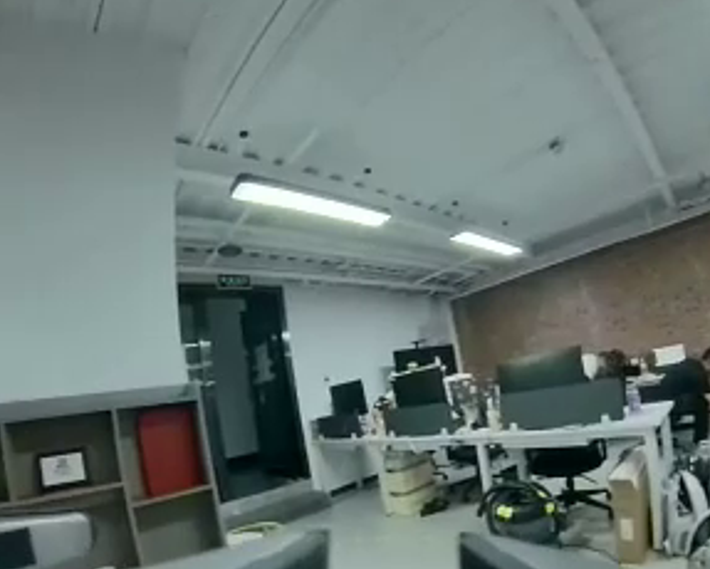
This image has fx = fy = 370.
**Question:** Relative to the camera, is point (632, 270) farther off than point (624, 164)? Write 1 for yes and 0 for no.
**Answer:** 1

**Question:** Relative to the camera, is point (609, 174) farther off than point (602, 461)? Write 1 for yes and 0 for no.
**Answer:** 1

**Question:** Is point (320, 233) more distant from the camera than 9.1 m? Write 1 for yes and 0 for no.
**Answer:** 0

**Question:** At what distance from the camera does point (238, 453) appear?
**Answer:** ~4.13 m

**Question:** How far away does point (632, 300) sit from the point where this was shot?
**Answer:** ~3.91 m

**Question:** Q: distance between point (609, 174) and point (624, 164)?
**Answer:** ~0.20 m

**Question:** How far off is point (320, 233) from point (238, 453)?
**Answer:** ~2.77 m

